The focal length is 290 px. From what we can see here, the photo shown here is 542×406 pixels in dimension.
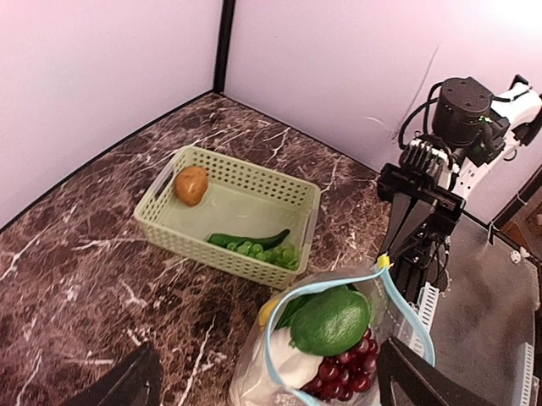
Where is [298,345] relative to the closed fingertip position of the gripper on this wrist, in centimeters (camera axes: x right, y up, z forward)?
(3.1, -8.2, 16.3)

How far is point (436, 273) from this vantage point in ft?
1.87

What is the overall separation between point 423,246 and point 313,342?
48.7 cm

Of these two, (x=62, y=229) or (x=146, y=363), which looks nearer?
(x=146, y=363)

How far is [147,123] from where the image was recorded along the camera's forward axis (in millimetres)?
759

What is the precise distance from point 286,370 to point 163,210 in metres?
0.40

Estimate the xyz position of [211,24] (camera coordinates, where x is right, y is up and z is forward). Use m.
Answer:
(-0.159, 0.544, 0.757)

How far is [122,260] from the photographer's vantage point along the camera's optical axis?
0.48 meters

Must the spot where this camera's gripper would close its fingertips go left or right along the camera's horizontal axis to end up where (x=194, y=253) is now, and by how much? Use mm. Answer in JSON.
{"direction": "left", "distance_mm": 119}

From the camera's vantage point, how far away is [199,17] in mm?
698

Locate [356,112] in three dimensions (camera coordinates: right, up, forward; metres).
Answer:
(0.265, 0.260, 0.771)

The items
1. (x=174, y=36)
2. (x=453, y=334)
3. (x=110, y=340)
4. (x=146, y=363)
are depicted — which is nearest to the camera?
(x=146, y=363)

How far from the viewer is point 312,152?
2.529 feet

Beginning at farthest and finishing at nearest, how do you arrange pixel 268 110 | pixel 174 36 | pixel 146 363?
pixel 268 110, pixel 174 36, pixel 146 363

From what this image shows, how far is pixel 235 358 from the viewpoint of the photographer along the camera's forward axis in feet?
1.33

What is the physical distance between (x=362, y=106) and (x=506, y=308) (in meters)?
0.68

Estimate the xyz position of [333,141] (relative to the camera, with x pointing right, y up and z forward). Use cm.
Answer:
(21.5, 19.4, 86.9)

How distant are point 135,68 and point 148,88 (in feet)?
0.26

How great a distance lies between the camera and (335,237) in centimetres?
59.5

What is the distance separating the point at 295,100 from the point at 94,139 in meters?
0.59

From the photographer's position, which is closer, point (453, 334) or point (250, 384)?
point (250, 384)

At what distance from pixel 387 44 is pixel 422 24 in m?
0.11

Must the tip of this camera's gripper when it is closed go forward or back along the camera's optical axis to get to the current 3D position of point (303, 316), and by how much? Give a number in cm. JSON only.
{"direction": "forward", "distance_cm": 17.0}

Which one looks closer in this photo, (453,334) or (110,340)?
(110,340)

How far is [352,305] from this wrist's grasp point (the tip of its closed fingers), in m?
0.18

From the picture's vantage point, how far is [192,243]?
17.53 inches

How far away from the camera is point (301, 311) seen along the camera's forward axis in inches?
10.75
